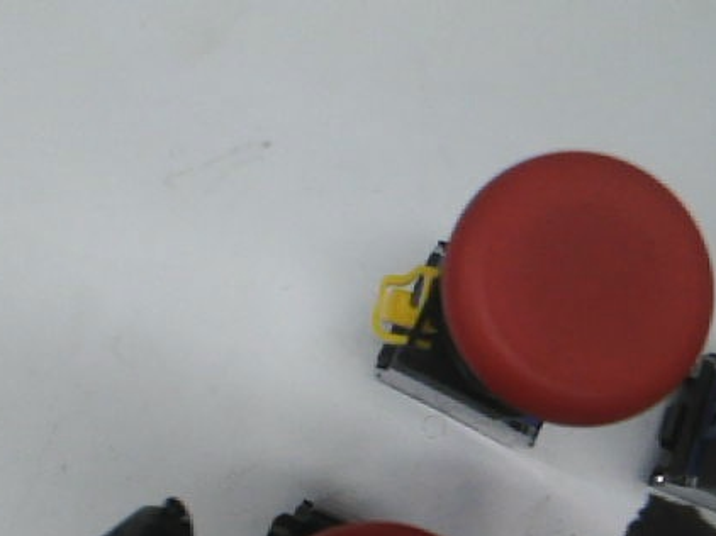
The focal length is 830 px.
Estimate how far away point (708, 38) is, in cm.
20.4
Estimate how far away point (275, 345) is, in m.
0.184
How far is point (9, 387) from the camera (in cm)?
17.6
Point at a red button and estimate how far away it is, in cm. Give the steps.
Pixel: (577, 279)
Edges: (576, 153), (576, 424)
Apparent span = 424 - 153 = 271 px
True span ~ 3.8 cm
Distance = focal length * true span / apparent span = 830 * 3.8 / 271 = 11.6 cm
